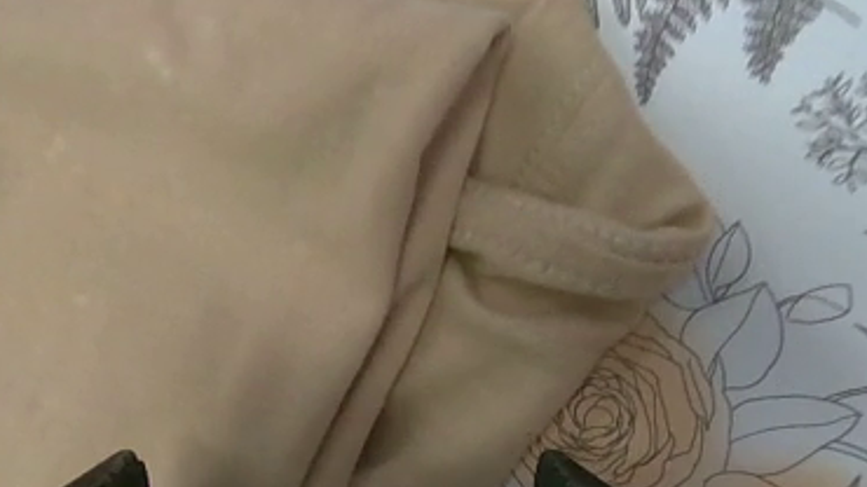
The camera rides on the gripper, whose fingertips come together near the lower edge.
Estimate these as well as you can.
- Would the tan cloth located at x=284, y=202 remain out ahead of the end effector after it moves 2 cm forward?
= yes
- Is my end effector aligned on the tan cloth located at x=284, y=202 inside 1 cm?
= no
